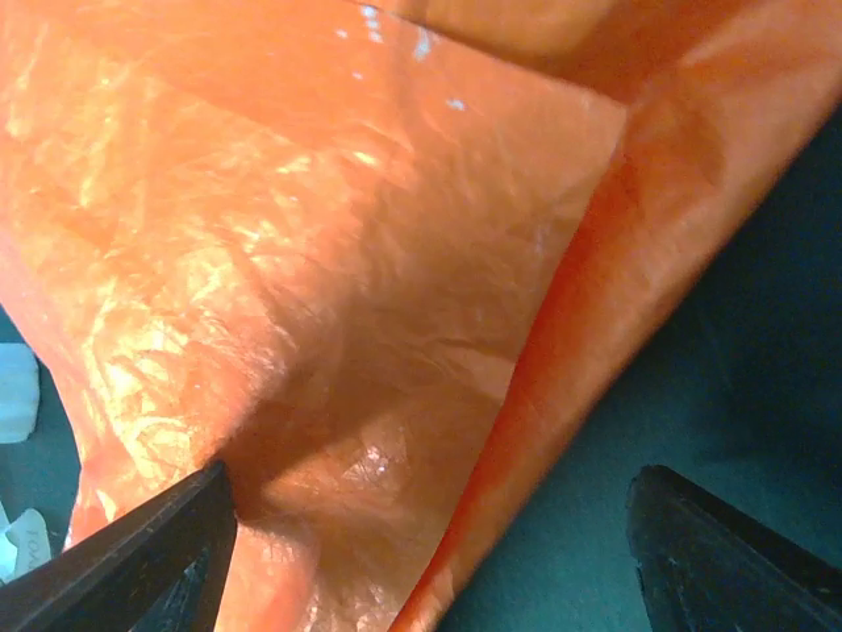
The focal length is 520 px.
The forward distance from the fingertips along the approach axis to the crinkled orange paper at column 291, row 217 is 2 cm.
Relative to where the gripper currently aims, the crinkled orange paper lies 3 cm to the left and 5 cm up.
